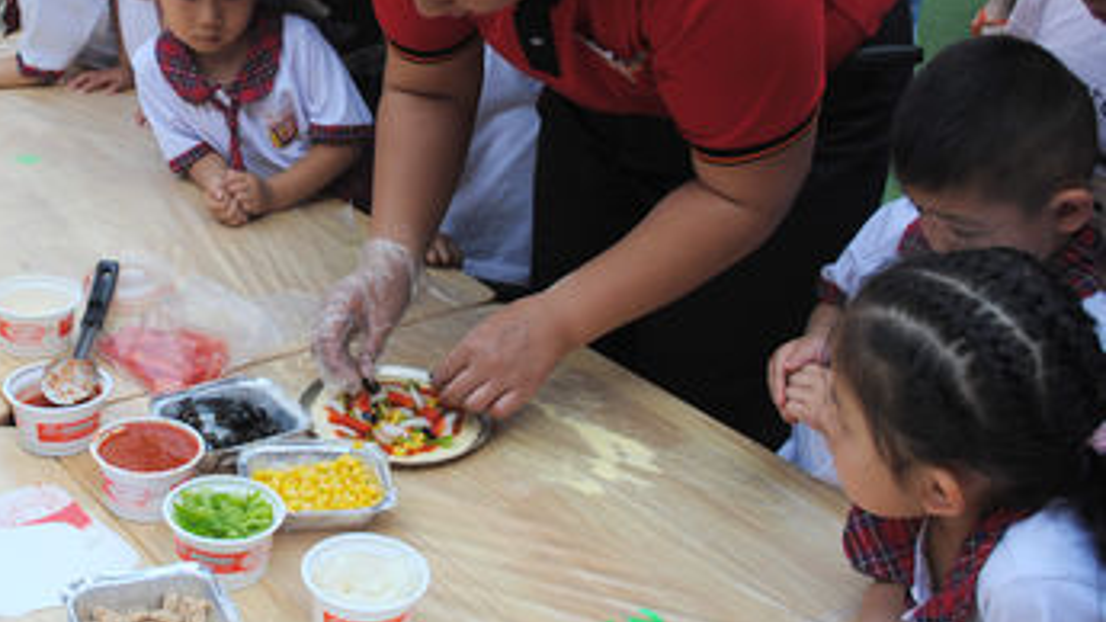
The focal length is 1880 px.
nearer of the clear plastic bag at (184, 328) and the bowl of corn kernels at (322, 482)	the bowl of corn kernels
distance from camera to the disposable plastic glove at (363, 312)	1.84 m
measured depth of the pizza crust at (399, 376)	1.79 m
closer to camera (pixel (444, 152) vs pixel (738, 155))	pixel (738, 155)
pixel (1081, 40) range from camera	1.80 m
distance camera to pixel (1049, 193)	1.67 m
